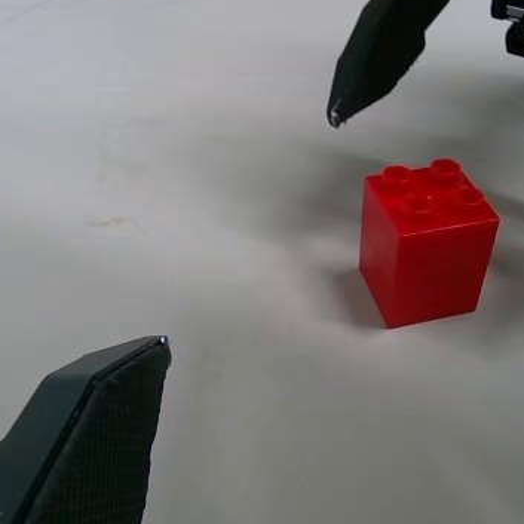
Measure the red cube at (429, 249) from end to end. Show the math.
True span: about 4.6 cm
Endpoints: (419, 170), (439, 317)
Apparent span = sqrt((439 - 419)^2 + (317 - 170)^2) = 148 px
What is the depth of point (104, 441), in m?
0.074
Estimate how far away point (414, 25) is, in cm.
19.2
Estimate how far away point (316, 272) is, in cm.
21.1
